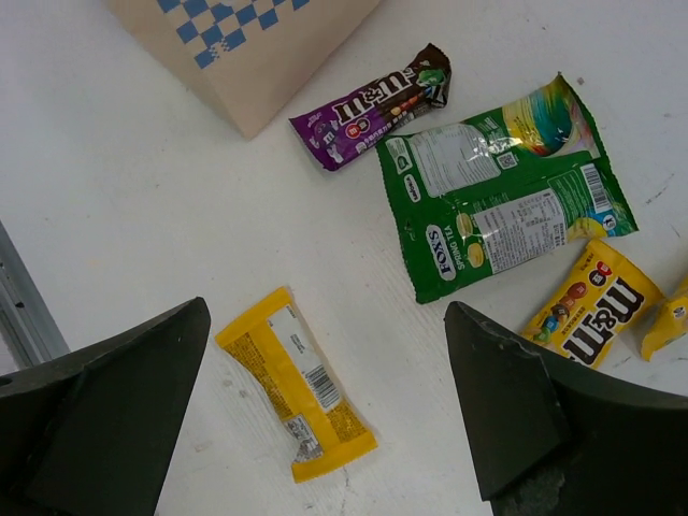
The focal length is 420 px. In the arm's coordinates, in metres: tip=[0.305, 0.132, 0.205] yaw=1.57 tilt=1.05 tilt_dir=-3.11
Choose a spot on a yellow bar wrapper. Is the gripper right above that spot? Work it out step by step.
Yellow bar wrapper: at (670, 327)
Going straight down, the gripper lands at: (348, 322)
Gap right in the image ≈ 0.220 m
Gap up in the image ≈ -0.003 m
Image right, in the arm's axes = (cos(yaw), sin(yaw)) = (cos(1.57), sin(1.57)) = (0.001, 1.000)
Image up, in the arm's axes = (-sin(yaw), cos(yaw)) = (-1.000, 0.001)
Move = gap right × image right + gap up × image up = 0.220 × (0.001, 1.000) + (-0.003) × (-1.000, 0.001) = (0.003, 0.220) m
Goal = tip + move = (0.305, 0.132) + (0.003, 0.220) = (0.308, 0.352) m
Distance to move = √(0.003² + 0.220²) = 0.220 m
Lined up (within 0.02 m)? 0.220 ≥ 0.02, so no
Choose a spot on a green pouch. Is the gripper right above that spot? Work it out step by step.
Green pouch: at (490, 190)
Going straight down, the gripper lands at: (348, 322)
Gap right in the image ≈ 0.107 m
Gap up in the image ≈ 0.098 m
Image right, in the arm's axes = (cos(yaw), sin(yaw)) = (cos(1.57), sin(1.57)) = (0.001, 1.000)
Image up, in the arm's axes = (-sin(yaw), cos(yaw)) = (-1.000, 0.001)
Move = gap right × image right + gap up × image up = 0.107 × (0.001, 1.000) + 0.098 × (-1.000, 0.001) = (-0.098, 0.107) m
Goal = tip + move = (0.305, 0.132) + (-0.098, 0.107) = (0.207, 0.239) m
Distance to move = √((-0.098)² + 0.107²) = 0.145 m
Lined up (within 0.02 m)? 0.145 ≥ 0.02, so no
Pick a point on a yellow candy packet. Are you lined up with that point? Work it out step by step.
Yellow candy packet: at (271, 341)
Going straight down, the gripper lands at: (348, 322)
Gap right in the image ≈ -0.057 m
Gap up in the image ≈ -0.015 m
Image right, in the arm's axes = (cos(yaw), sin(yaw)) = (cos(1.57), sin(1.57)) = (0.001, 1.000)
Image up, in the arm's axes = (-sin(yaw), cos(yaw)) = (-1.000, 0.001)
Move = gap right × image right + gap up × image up = -0.057 × (0.001, 1.000) + (-0.015) × (-1.000, 0.001) = (0.015, -0.057) m
Goal = tip + move = (0.305, 0.132) + (0.015, -0.057) = (0.320, 0.075) m
Distance to move = √(0.015² + (-0.057)²) = 0.059 m
Lined up (within 0.02 m)? 0.059 ≥ 0.02, so no
